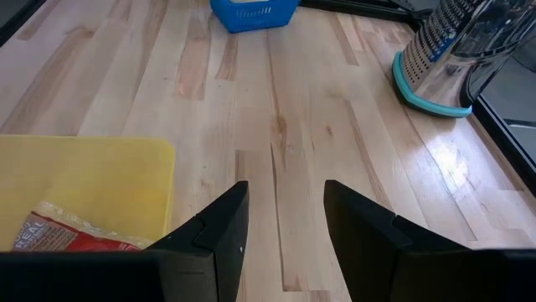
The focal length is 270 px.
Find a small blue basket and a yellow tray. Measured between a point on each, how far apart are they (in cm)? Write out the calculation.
Small blue basket: at (249, 16), depth ~ 46.9 cm
Yellow tray: at (103, 176), depth ~ 26.0 cm
Difference in the image plane ~ 28.5 cm
Depth difference = 46.9 - 26.0 = 20.9 cm
Total distance = sqrt(difference in the image plane**2 + depth difference**2) = sqrt(28.5**2 + 20.9**2) = 35.3 cm
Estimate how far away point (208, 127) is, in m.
0.342
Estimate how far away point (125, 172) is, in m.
0.259
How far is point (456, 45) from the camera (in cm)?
36.3
